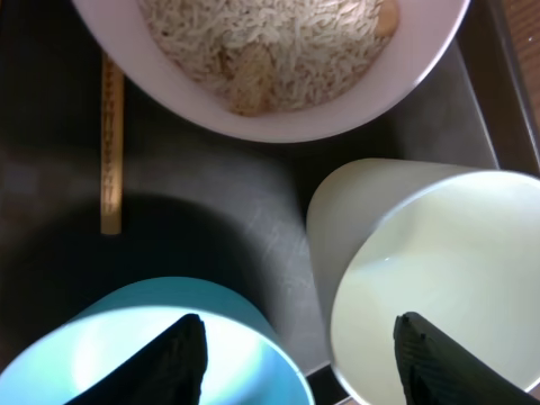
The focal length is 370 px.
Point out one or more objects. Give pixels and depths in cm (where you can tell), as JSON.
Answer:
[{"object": "white cup", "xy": [464, 281], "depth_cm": 13.5}, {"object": "small light blue bowl", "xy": [135, 345]}]

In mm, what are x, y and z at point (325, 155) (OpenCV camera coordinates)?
(25, -21, 163)

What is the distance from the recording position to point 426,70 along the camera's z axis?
4.36 inches

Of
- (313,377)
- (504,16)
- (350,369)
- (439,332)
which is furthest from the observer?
(313,377)

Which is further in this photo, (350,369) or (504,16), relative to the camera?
(504,16)

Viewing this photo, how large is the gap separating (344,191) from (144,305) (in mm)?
77

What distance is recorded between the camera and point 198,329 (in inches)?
3.87

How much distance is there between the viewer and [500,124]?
163 millimetres

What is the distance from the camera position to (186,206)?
0.163 meters

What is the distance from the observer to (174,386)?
0.271 feet

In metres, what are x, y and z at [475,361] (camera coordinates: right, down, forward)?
(0.037, 0.029, 0.063)

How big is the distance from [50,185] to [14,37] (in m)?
0.056

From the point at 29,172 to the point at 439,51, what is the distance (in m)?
0.159

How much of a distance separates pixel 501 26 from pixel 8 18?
196 mm

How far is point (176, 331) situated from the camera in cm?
8.5

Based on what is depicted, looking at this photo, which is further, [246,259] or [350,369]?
[246,259]

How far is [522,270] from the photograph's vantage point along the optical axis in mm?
111

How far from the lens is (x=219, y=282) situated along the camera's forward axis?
17.4 cm
